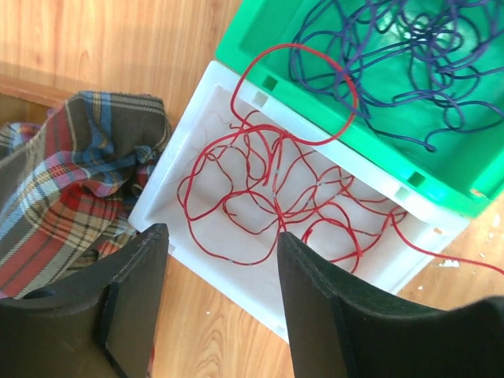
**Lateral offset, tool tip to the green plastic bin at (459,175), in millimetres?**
right: 144 millimetres

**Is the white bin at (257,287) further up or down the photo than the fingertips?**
down

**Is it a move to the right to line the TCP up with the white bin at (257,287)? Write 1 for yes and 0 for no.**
1

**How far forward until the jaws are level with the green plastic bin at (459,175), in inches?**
2.4 inches

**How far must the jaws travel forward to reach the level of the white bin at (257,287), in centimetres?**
1.7 centimetres

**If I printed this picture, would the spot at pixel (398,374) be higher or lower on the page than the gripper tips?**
lower

